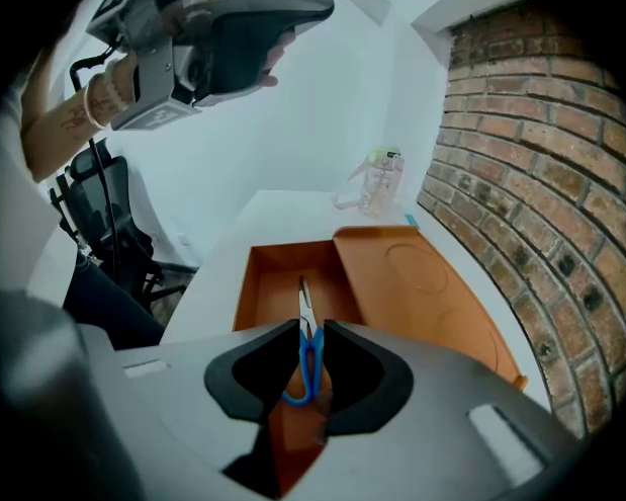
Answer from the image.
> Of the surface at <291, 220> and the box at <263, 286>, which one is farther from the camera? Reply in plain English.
The surface at <291, 220> is more distant.
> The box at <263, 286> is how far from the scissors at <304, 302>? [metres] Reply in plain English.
Around 0.064 m.
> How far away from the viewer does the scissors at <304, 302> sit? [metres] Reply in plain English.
I'd estimate 0.192 m.
